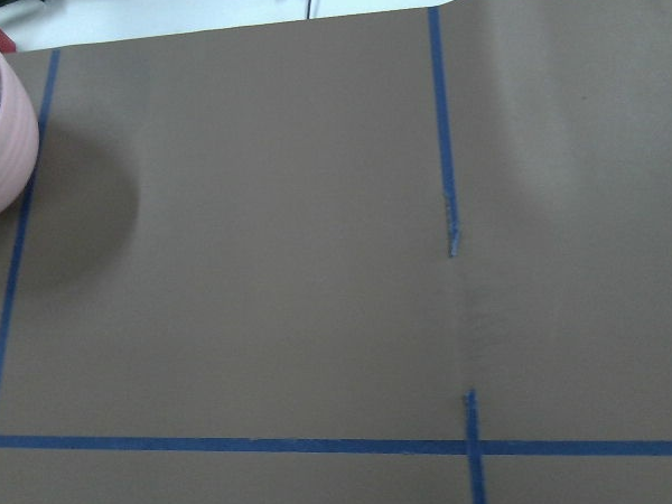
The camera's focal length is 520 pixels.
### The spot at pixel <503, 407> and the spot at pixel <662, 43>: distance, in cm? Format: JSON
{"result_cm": 35.2}

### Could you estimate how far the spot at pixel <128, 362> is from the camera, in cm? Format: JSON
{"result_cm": 41.7}

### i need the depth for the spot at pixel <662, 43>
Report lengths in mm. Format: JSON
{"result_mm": 464}

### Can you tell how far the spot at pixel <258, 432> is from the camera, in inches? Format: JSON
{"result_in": 15.3}

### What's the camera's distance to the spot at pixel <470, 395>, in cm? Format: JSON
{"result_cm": 38.2}

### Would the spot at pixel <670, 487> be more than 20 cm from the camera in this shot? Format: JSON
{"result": true}

